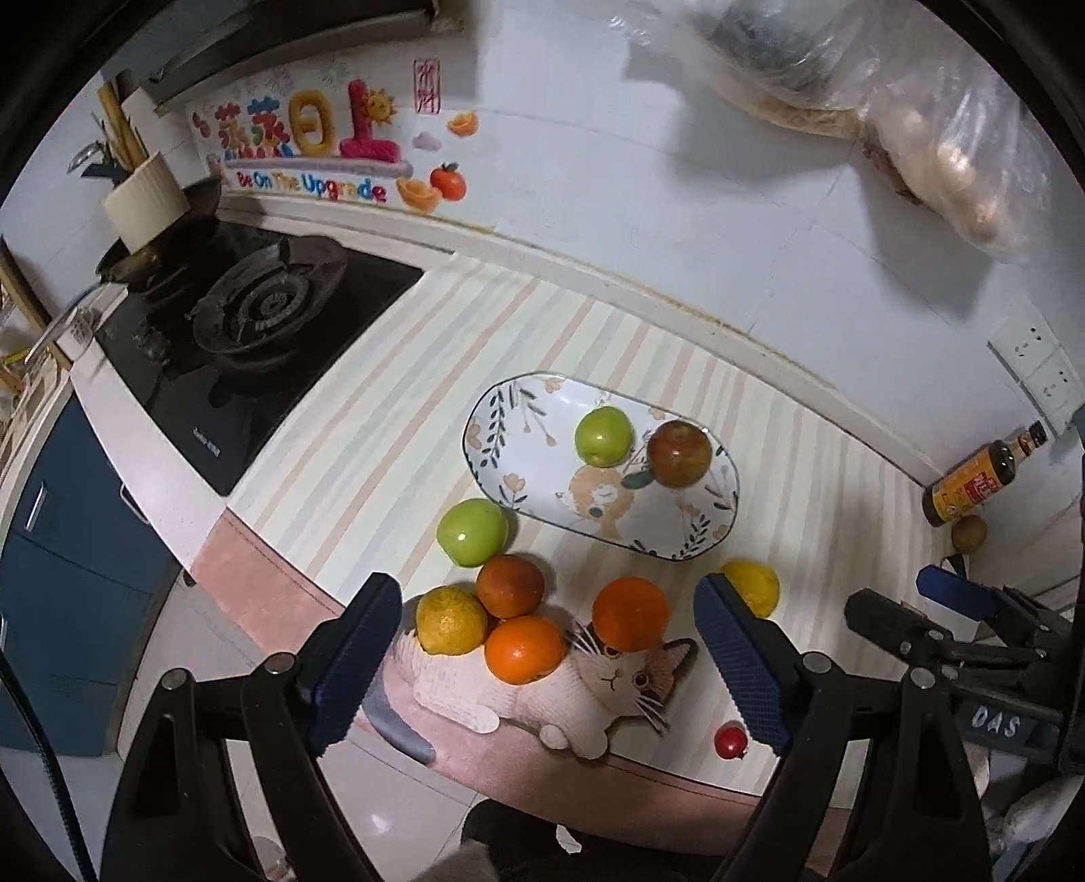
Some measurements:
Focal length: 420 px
Query: will need to grip the green apple at [472, 531], how wide is it
A rough figure will do.
Result: 2 inches
Query: Which is farther out, the green apple at [472, 531] or the black stove?
A: the black stove
B: the green apple
Result: A
Query: From the camera, how far is the floral plate?
A: 16 inches
B: 61 inches
C: 31 inches
D: 119 inches
Result: A
